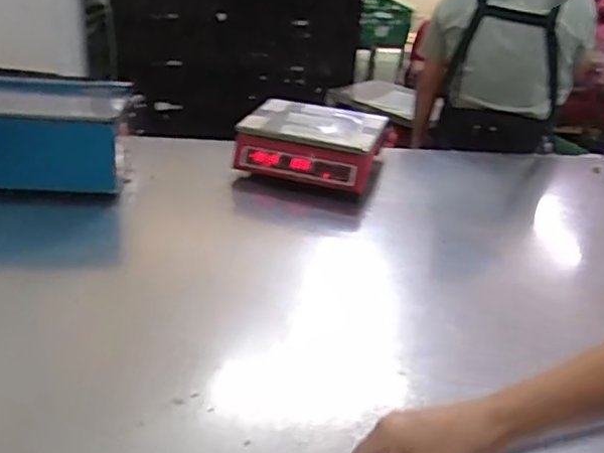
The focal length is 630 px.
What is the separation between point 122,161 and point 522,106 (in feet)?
3.94

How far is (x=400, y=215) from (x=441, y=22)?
1.07m

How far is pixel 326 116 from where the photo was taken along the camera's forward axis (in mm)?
1492

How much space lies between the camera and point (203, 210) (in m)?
1.33

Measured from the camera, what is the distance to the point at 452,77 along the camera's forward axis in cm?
192.6

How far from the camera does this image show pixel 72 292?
1.23 metres

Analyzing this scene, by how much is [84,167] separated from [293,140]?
0.45 metres

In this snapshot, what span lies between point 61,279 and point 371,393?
655mm

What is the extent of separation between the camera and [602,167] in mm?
1665

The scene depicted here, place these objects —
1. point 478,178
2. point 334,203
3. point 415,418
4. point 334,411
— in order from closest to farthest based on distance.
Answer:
1. point 415,418
2. point 334,411
3. point 334,203
4. point 478,178

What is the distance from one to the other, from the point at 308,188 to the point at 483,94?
2.644 ft

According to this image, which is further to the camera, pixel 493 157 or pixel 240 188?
pixel 493 157

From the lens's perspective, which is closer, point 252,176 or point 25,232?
point 25,232

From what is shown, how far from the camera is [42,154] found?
3.965 feet

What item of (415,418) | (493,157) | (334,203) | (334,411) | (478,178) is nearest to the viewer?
(415,418)

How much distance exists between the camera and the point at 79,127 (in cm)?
116.5

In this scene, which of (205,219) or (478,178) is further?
(478,178)

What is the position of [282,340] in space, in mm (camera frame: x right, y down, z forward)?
(-39, 223, 1227)

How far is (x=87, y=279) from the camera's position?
4.077ft

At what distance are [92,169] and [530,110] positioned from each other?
4.280 ft

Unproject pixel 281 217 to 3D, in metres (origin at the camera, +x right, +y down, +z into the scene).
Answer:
(-0.045, -0.019, 1.348)

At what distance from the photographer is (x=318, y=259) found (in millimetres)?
1196

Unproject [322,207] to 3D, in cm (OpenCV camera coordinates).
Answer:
(4.4, -4.1, 135.9)
